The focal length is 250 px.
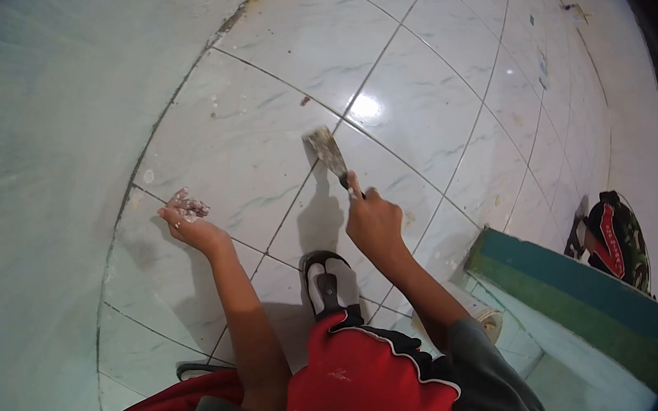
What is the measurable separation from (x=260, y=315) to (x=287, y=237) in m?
0.17

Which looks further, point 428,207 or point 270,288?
point 428,207

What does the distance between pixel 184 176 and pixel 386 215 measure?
347 millimetres

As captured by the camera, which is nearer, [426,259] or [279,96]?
[279,96]

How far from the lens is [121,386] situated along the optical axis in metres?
0.38

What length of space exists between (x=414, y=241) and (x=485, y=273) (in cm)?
22.3

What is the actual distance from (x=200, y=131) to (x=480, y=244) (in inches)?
27.89

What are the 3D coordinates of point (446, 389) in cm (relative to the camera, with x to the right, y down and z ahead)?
(7.7, 11.3, 11.4)

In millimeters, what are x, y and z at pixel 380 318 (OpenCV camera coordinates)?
(131, 274, 568)

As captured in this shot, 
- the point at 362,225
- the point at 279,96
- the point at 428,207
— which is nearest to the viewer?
the point at 362,225

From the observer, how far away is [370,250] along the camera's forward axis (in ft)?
1.17

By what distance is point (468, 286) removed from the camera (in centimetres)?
64.0

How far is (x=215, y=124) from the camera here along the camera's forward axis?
0.40m

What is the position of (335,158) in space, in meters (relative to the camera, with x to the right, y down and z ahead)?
(0.012, -0.081, 0.433)

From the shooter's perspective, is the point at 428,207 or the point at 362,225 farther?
the point at 428,207

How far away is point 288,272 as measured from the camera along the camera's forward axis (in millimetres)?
478

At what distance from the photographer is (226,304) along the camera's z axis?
30.6 centimetres

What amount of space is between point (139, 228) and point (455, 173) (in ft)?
2.30

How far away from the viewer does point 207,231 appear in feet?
1.05

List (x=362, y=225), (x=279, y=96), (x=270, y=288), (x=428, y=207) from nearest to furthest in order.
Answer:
(x=362, y=225) < (x=279, y=96) < (x=270, y=288) < (x=428, y=207)

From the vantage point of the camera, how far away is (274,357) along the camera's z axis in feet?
1.00

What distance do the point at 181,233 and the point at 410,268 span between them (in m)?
0.33

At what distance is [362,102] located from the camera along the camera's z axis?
0.47 metres
